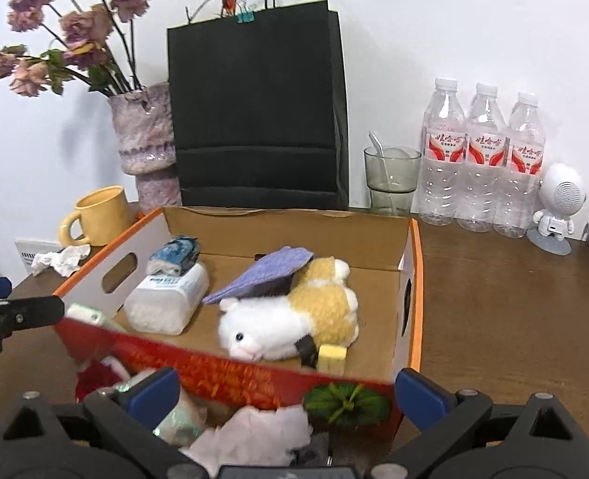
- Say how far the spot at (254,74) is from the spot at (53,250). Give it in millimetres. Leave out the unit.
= 957
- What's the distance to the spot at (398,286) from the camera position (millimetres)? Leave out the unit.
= 386
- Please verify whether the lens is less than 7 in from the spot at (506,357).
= no
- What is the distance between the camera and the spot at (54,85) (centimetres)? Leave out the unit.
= 45.1
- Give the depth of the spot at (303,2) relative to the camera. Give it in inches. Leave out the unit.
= 18.4
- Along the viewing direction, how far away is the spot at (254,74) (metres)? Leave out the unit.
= 0.443
